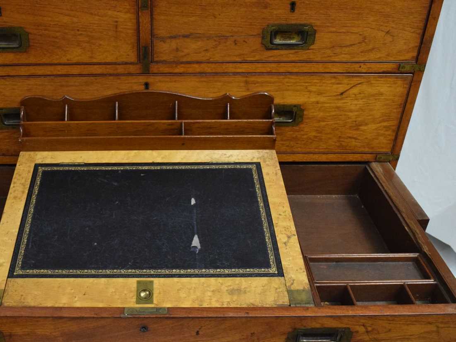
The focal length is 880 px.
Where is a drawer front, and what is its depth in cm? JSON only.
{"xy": [315, 93], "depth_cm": 162.5}
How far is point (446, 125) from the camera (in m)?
2.15
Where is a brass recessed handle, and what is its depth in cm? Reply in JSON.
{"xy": [319, 337], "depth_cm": 136.0}
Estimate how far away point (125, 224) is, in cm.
147.3
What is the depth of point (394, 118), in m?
1.65
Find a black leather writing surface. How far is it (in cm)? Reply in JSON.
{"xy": [145, 222], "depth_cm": 147.4}
